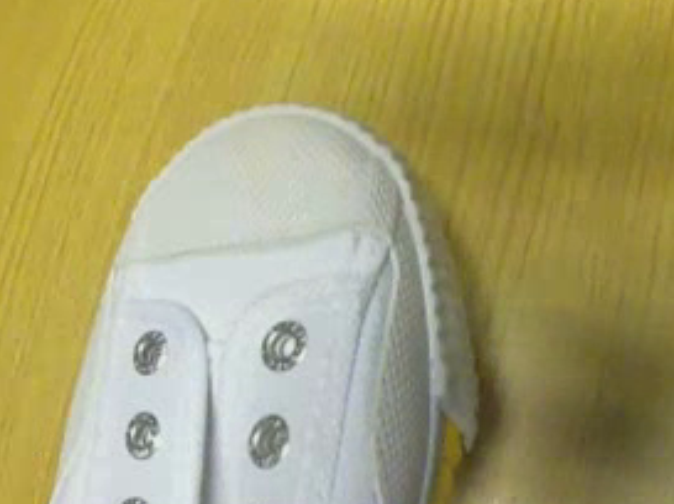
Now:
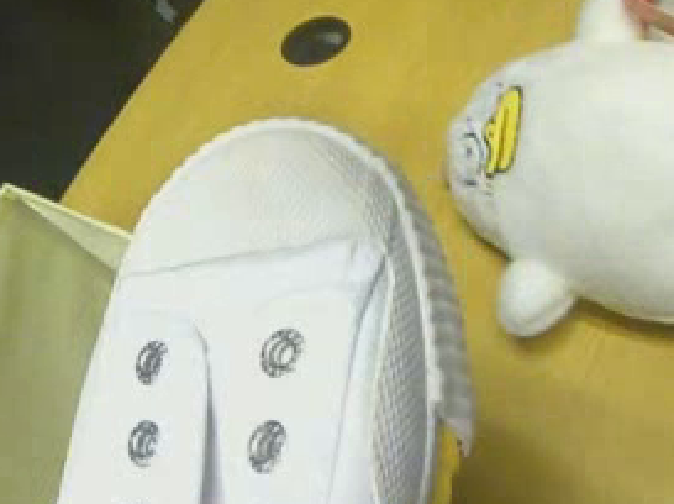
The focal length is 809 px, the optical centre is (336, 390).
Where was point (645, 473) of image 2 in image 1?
[232, 65]
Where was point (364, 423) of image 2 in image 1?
moved
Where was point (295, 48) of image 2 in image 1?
out of view
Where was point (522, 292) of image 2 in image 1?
out of view
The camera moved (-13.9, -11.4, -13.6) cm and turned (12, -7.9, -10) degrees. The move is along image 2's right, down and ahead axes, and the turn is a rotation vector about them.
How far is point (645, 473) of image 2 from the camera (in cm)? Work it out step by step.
Match in image 1: (232, 65)
Lens distortion: too large to triangulate
Depth ≈ 38.8 cm
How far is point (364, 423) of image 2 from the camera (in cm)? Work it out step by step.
Match in image 1: it moved, so can't triangulate
Depth ≈ 13.0 cm
